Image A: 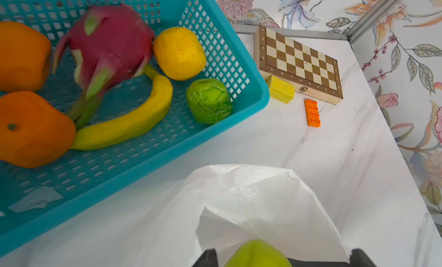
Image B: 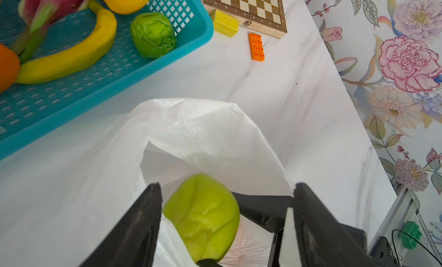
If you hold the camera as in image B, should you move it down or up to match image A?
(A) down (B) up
B
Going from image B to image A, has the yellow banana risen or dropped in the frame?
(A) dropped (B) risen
A
